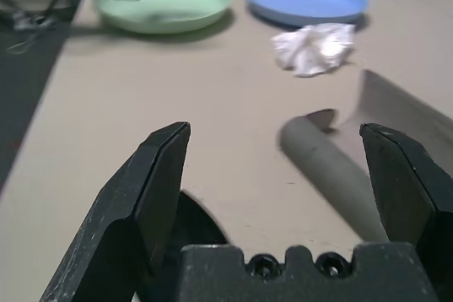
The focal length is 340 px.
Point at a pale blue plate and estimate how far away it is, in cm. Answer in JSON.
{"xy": [296, 2], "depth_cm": 54.0}
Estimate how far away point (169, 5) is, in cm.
49.2
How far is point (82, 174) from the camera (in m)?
0.223
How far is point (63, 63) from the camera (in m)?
0.336
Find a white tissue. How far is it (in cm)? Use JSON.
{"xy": [315, 50], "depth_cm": 36.1}
